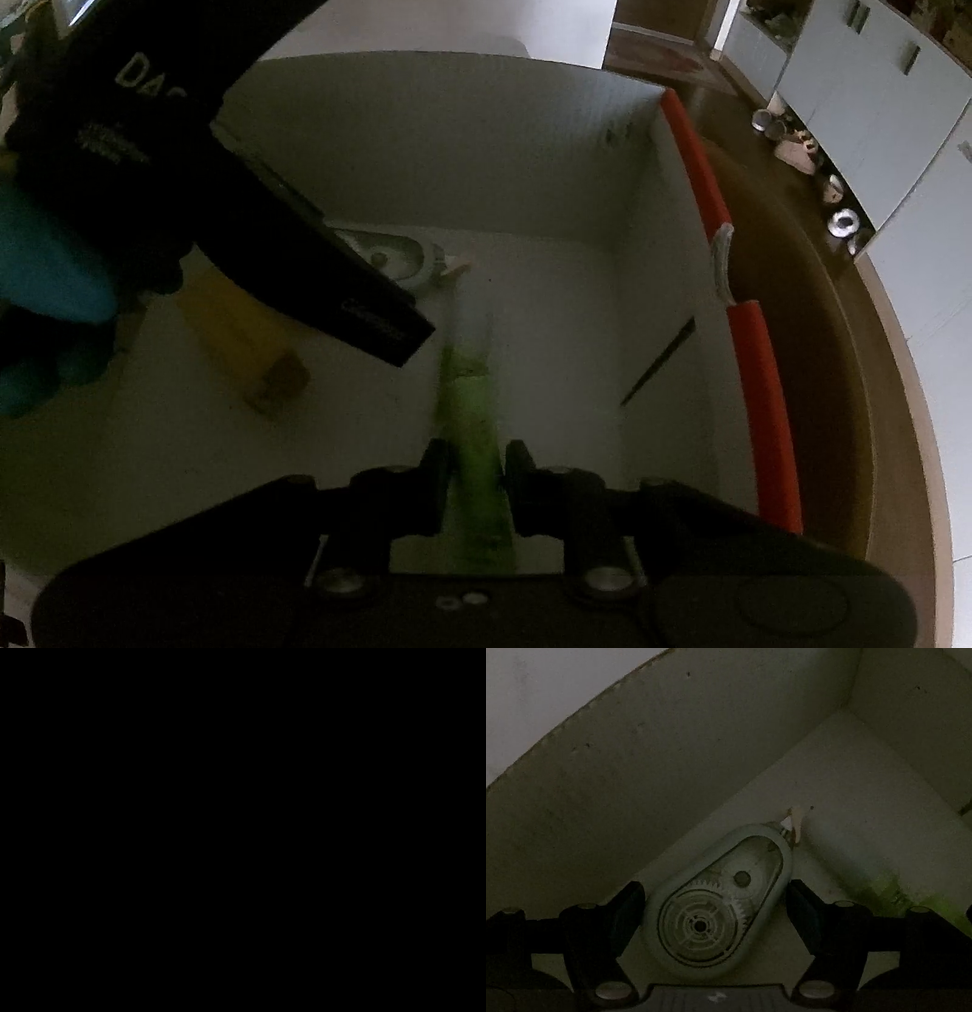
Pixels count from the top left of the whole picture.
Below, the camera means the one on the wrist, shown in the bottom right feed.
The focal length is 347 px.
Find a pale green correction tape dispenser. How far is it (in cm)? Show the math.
Pixel: (719, 904)
Edge pixels: (695, 861), (754, 940)
Span in pixels = √((754 − 695)² + (940 − 861)²) = 99 px
Physical span ≈ 4.5 cm
Depth = focal length × physical span / span in pixels = 347 × 4.5 / 99 = 15.8 cm
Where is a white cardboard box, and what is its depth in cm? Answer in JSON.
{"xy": [701, 738], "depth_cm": 13.5}
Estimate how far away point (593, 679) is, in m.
0.252
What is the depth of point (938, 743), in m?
0.155
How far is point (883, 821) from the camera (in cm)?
17.6
